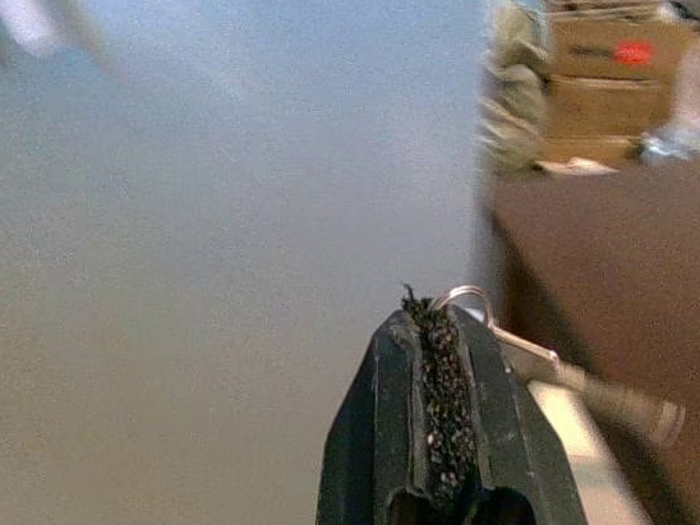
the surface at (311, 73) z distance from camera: 0.28 m
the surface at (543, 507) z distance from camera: 0.06 m
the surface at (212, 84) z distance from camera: 0.29 m
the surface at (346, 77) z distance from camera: 0.27 m
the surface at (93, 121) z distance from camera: 0.33 m
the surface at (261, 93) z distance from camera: 0.29 m
